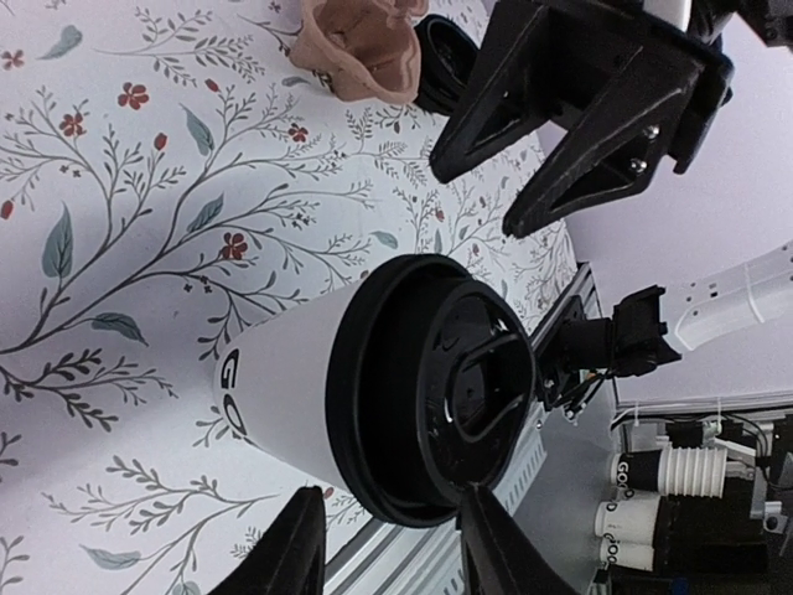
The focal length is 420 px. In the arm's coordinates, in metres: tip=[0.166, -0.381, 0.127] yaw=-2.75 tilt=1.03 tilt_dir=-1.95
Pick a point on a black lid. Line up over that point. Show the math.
Black lid: at (430, 393)
Spot straight below the gripper: (366, 498)
Gap right in the image ~ 0.011 m
Gap up in the image ~ 0.028 m
Image right, in the arm's axes = (cos(yaw), sin(yaw)) = (cos(-2.75), sin(-2.75)) = (-0.924, -0.382)
Image up, in the arm's axes = (-sin(yaw), cos(yaw)) = (0.382, -0.924)
Move = gap right * image right + gap up * image up = 0.011 * (-0.924, -0.382) + 0.028 * (0.382, -0.924) = (0.001, -0.030) m
New position = tip + move = (0.166, -0.381) + (0.001, -0.030) = (0.167, -0.411) m
Distance to move = sqrt(0.001**2 + (-0.030)**2) = 0.030 m
Lined up before the move (within 0.02 m)? 0.030 >= 0.02, so no
